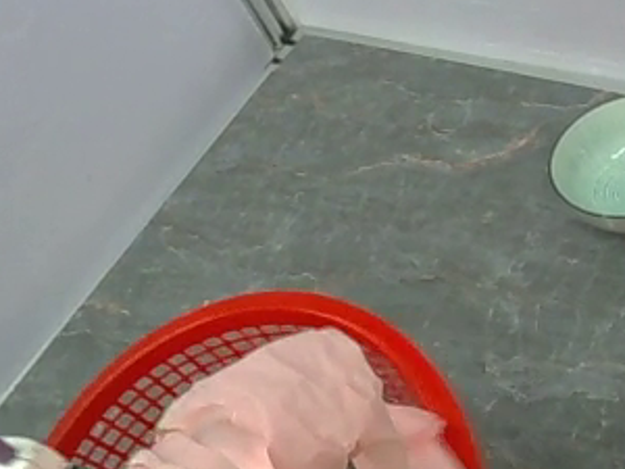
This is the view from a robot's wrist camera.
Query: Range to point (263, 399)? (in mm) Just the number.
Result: 106
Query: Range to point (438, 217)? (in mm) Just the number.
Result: 696
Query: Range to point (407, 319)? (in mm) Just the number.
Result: 647
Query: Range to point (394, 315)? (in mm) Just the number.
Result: 655
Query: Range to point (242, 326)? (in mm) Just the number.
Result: 412
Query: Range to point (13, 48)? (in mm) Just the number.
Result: 803
